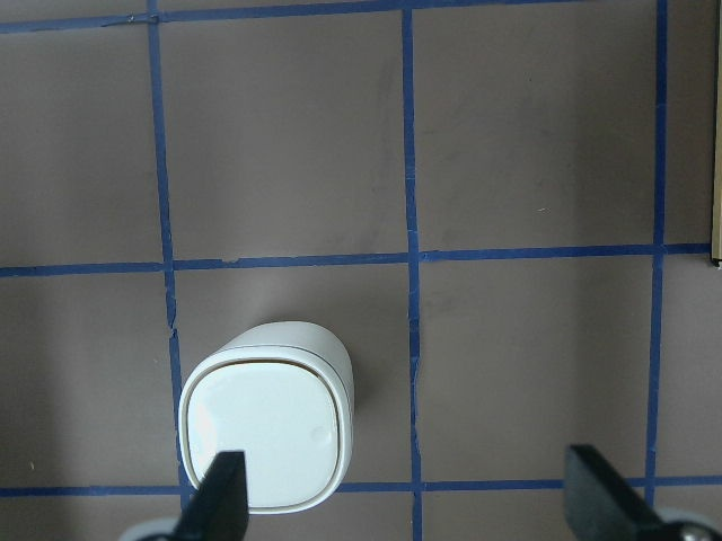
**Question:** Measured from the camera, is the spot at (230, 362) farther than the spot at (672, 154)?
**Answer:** no

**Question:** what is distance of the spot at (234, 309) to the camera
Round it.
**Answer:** about 21 in

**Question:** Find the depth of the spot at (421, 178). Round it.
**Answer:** about 20 in

